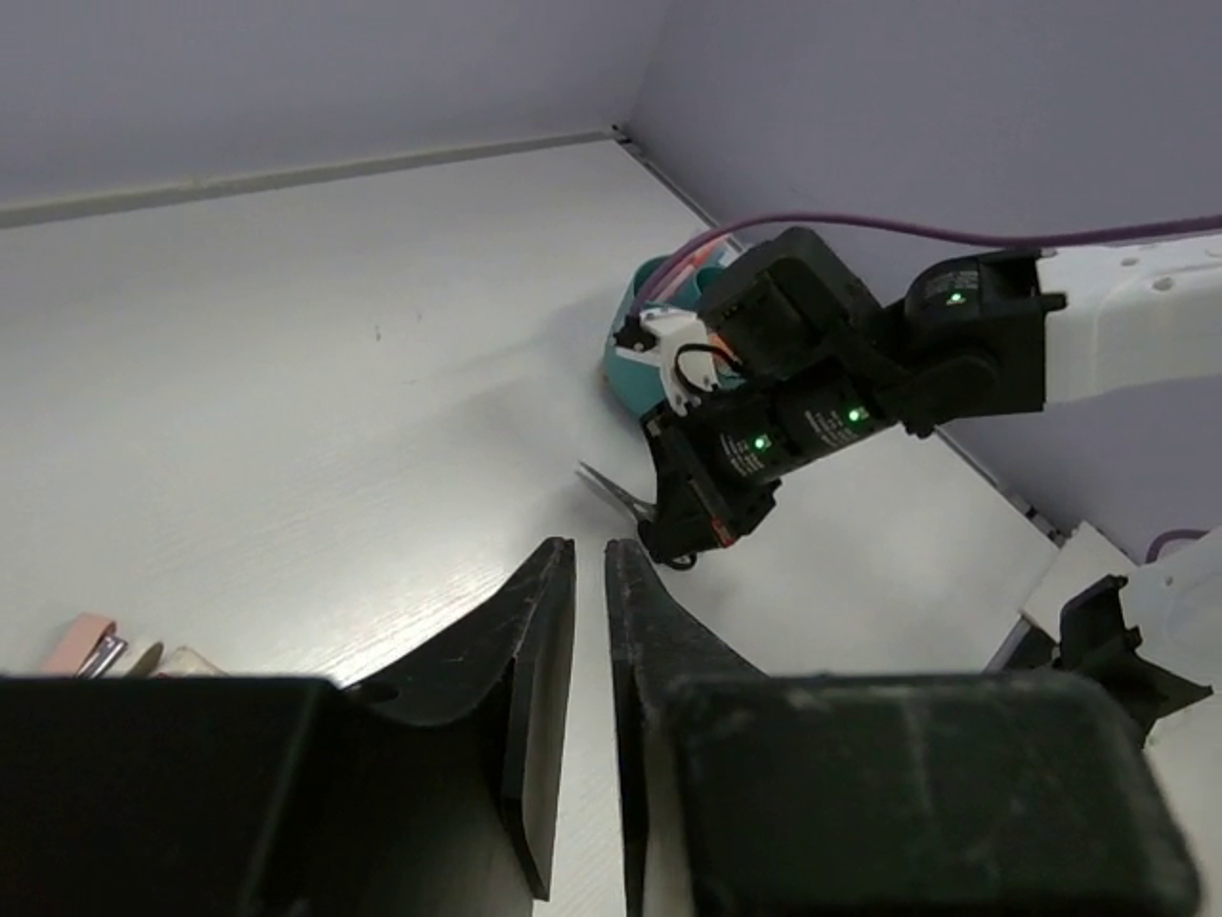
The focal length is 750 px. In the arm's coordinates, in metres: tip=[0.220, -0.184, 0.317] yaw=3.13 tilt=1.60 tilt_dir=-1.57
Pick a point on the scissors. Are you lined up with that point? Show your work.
Scissors: at (642, 511)
Where the gripper would land if lowered vertically: (398, 884)
Error right in the picture ≈ 0.130 m
Error up in the picture ≈ 0.258 m
Picture right, in the arm's axes = (cos(yaw), sin(yaw)) = (cos(3.13), sin(3.13)) = (-1.000, 0.012)
Picture up, in the arm's axes = (-sin(yaw), cos(yaw)) = (-0.012, -1.000)
Move = error right * picture right + error up * picture up = 0.130 * (-1.000, 0.012) + 0.258 * (-0.012, -1.000) = (-0.133, -0.256) m
Target = tip + move = (0.220, -0.184) + (-0.133, -0.256) = (0.087, -0.440) m
Distance to move = sqrt((-0.133)^2 + (-0.256)^2) = 0.288 m
Lined up (within 0.02 m)? 0.288 >= 0.02, so no
